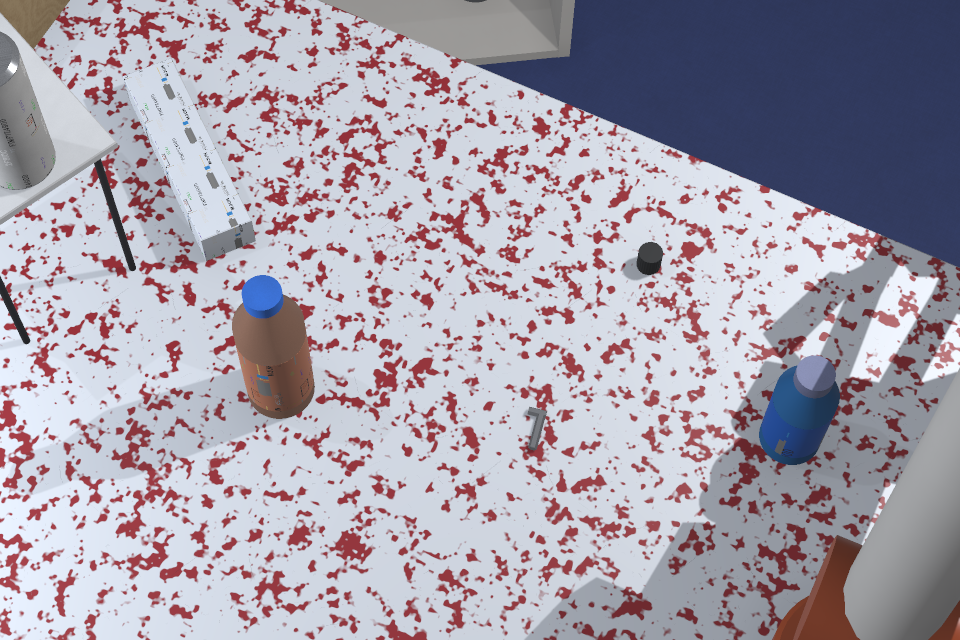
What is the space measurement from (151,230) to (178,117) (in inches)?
3.99

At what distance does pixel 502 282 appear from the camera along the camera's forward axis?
1532mm

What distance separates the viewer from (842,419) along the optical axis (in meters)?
1.48

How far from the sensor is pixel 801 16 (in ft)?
8.70

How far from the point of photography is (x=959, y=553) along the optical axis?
1081 mm

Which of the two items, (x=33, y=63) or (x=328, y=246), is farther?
(x=328, y=246)

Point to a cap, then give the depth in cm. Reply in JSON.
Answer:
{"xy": [649, 258], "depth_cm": 152.0}

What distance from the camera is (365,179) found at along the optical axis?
5.175ft

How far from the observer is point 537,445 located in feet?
4.79

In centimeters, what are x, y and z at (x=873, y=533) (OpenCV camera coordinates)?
(25.2, 13.7, 115.4)

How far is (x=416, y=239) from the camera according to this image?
61.04 inches

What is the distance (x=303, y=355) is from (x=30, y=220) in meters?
0.31

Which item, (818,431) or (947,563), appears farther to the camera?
(818,431)

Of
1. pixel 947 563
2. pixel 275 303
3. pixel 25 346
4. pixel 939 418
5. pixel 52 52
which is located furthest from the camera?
pixel 52 52

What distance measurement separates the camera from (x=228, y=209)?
1520mm

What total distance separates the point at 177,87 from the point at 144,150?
64 mm

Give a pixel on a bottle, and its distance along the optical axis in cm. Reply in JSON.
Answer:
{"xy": [273, 349], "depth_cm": 136.5}

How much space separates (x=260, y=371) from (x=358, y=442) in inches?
4.56

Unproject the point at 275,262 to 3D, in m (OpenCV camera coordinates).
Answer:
(-0.175, -0.049, 1.538)
